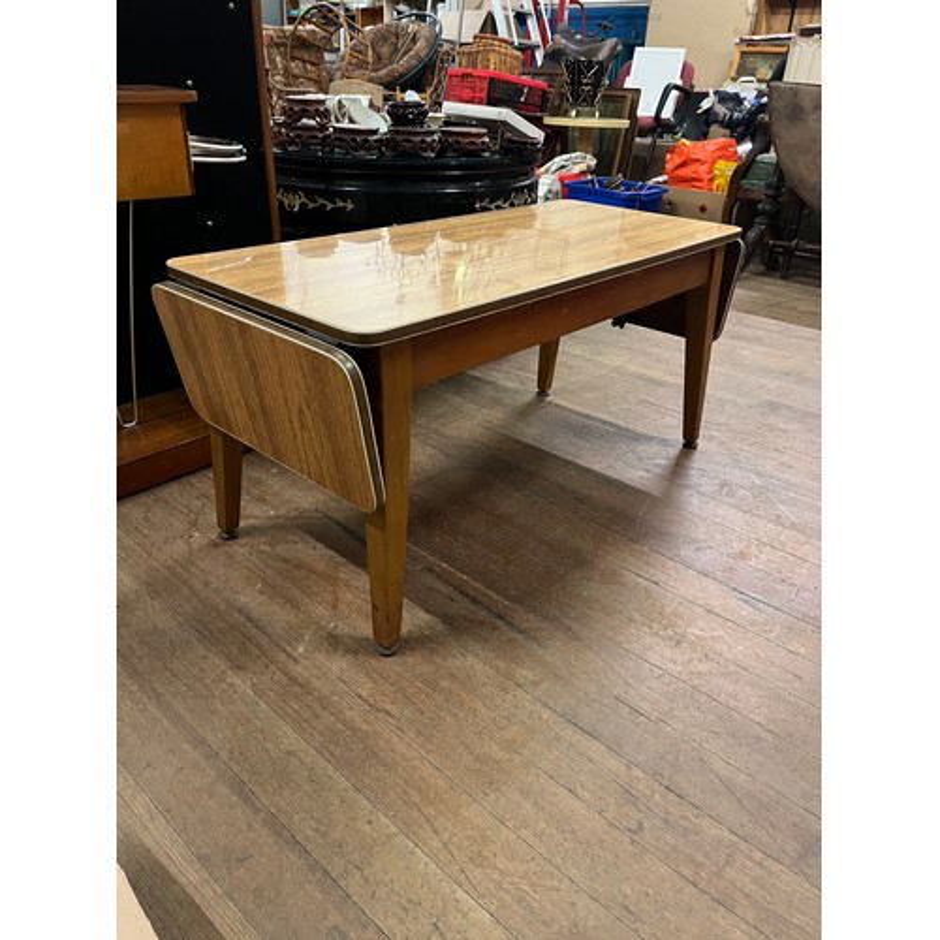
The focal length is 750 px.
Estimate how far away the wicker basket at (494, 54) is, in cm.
389.1
